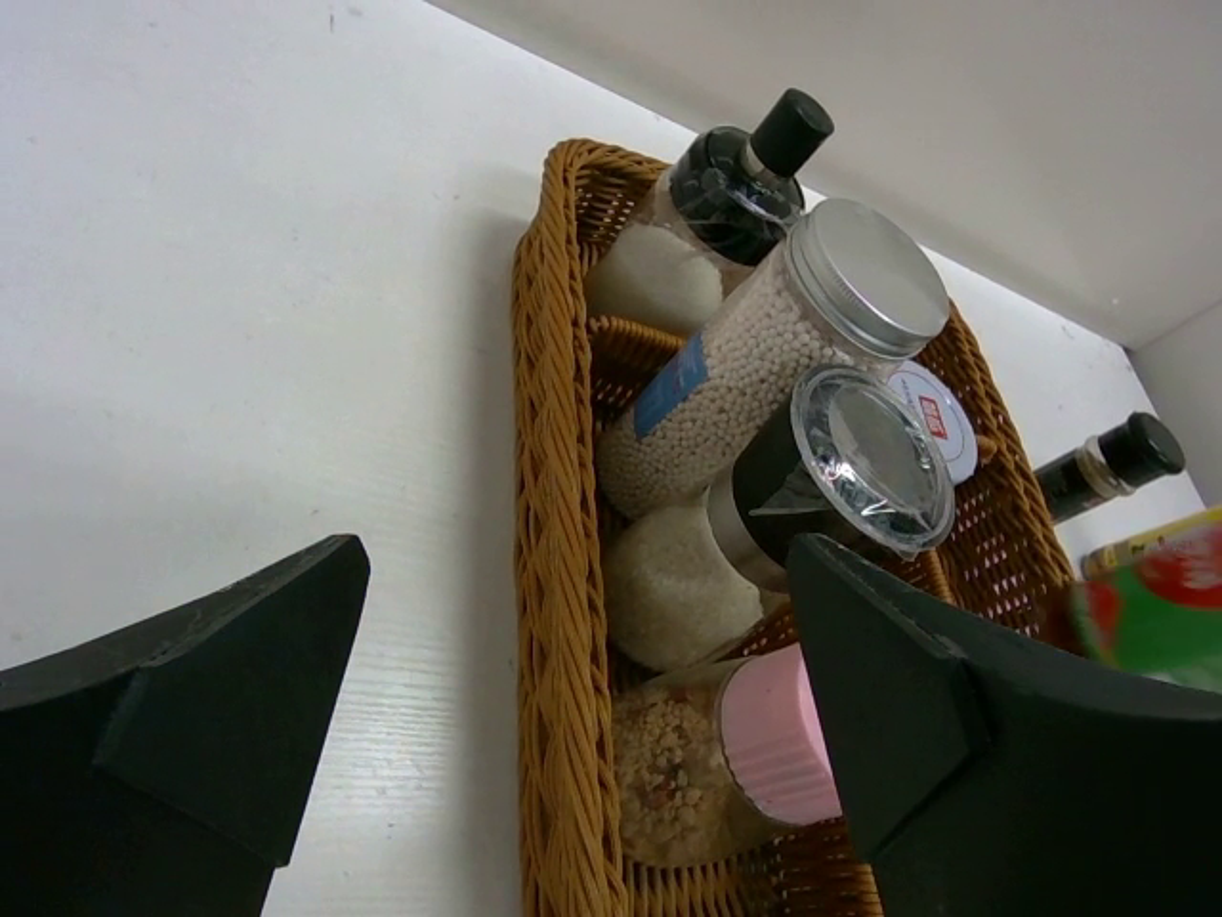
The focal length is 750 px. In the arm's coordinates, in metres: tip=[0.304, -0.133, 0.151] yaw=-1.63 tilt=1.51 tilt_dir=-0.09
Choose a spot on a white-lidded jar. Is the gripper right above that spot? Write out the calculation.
White-lidded jar: at (850, 295)
Where the gripper would land: (383, 730)
Offset right in the picture ~ 0.079 m
Offset up in the picture ~ 0.098 m
Picture right, in the arm's axes = (cos(yaw), sin(yaw)) = (cos(-1.63), sin(-1.63)) = (-0.059, -0.998)
Picture up, in the arm's axes = (-sin(yaw), cos(yaw)) = (0.998, -0.059)
Move = offset right * picture right + offset up * picture up = 0.079 * (-0.059, -0.998) + 0.098 * (0.998, -0.059) = (0.093, -0.085) m
Goal = tip + move = (0.304, -0.133) + (0.093, -0.085) = (0.397, -0.218) m
Distance to move = sqrt(0.093**2 + (-0.085)**2) = 0.126 m
Lined up (within 0.02 m)? 0.126 >= 0.02, so no
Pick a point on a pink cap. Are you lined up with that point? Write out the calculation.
Pink cap: at (770, 717)
Where the gripper would land: (383, 730)
Offset right in the picture ~ 0.076 m
Offset up in the picture ~ -0.013 m
Picture right, in the arm's axes = (cos(yaw), sin(yaw)) = (cos(-1.63), sin(-1.63)) = (-0.059, -0.998)
Picture up, in the arm's axes = (-sin(yaw), cos(yaw)) = (0.998, -0.059)
Move = offset right * picture right + offset up * picture up = 0.076 * (-0.059, -0.998) + (-0.013) * (0.998, -0.059) = (-0.017, -0.075) m
Goal = tip + move = (0.304, -0.133) + (-0.017, -0.075) = (0.287, -0.208) m
Distance to move = sqrt((-0.017)**2 + (-0.075)**2) = 0.077 m
Lined up (within 0.02 m)? 0.077 >= 0.02, so no
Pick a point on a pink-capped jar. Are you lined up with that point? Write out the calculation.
Pink-capped jar: at (722, 768)
Where the gripper would land: (383, 730)
Offset right in the picture ~ 0.079 m
Offset up in the picture ~ -0.020 m
Picture right, in the arm's axes = (cos(yaw), sin(yaw)) = (cos(-1.63), sin(-1.63)) = (-0.059, -0.998)
Picture up, in the arm's axes = (-sin(yaw), cos(yaw)) = (0.998, -0.059)
Move = offset right * picture right + offset up * picture up = 0.079 * (-0.059, -0.998) + (-0.020) * (0.998, -0.059) = (-0.025, -0.078) m
Goal = tip + move = (0.304, -0.133) + (-0.025, -0.078) = (0.279, -0.211) m
Distance to move = sqrt((-0.025)**2 + (-0.078)**2) = 0.082 m
Lined up (within 0.02 m)? 0.082 >= 0.02, so no
